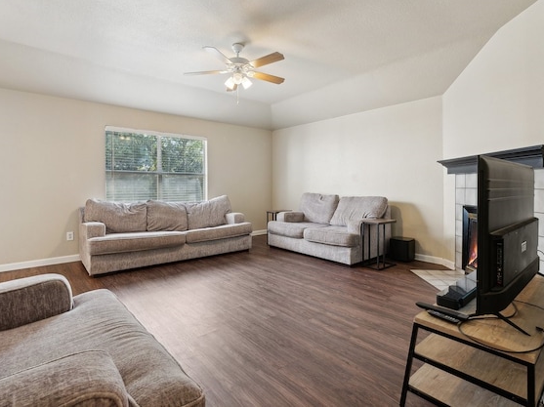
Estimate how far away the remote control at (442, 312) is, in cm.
128.0
